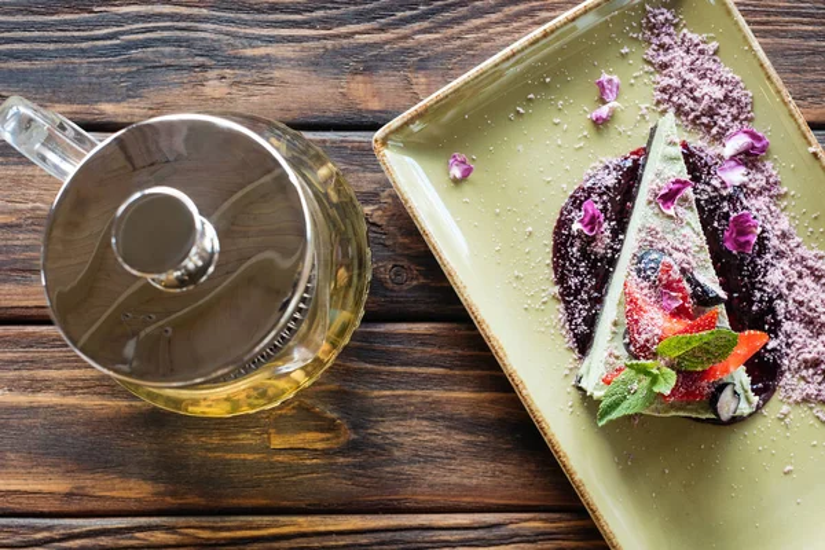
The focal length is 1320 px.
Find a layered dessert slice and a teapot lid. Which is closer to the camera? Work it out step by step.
Layered dessert slice: at (664, 307), depth ≈ 50.5 cm
Teapot lid: at (180, 252), depth ≈ 40.3 cm
Compare the depths: 40.3 < 50.5
Closer to the camera: teapot lid
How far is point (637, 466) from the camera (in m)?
0.511
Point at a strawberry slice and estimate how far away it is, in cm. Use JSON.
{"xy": [737, 355], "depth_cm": 49.9}
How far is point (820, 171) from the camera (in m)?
0.514
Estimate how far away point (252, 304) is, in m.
0.422
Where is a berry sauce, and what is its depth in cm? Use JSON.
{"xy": [605, 248], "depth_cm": 52.0}
